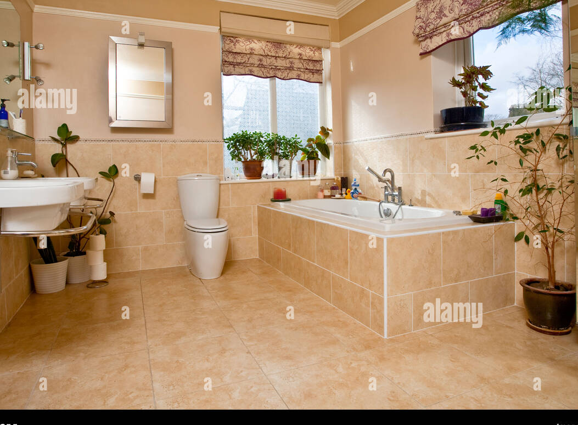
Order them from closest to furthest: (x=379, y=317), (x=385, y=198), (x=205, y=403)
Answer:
(x=205, y=403) → (x=379, y=317) → (x=385, y=198)

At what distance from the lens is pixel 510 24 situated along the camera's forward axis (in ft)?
8.33

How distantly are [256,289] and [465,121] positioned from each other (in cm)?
188

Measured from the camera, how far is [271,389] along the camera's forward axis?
1589mm

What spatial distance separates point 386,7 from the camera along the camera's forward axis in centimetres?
339

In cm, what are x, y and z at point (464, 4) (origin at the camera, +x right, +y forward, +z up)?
(118, 261, 140)

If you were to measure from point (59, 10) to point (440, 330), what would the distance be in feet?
12.0

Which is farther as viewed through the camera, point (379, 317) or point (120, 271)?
point (120, 271)

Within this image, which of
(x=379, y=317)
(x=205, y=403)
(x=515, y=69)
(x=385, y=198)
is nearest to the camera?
(x=205, y=403)

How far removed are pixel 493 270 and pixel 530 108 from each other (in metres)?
0.95

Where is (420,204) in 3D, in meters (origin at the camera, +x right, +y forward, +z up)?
(1.03, 3.12, 0.07)

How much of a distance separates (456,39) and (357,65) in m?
1.30

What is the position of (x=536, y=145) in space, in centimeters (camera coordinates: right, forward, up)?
(142, 226, 38)

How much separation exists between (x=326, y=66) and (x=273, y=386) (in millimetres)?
3457

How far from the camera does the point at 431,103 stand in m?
2.99

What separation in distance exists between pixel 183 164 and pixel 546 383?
302 centimetres

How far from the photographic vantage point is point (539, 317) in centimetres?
207

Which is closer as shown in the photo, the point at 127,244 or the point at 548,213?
the point at 548,213

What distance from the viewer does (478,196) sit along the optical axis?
263 cm

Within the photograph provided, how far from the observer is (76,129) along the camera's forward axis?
3.27 meters

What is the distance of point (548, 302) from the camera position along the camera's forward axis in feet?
6.63

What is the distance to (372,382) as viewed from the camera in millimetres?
1621

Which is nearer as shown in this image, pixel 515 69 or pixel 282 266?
pixel 515 69
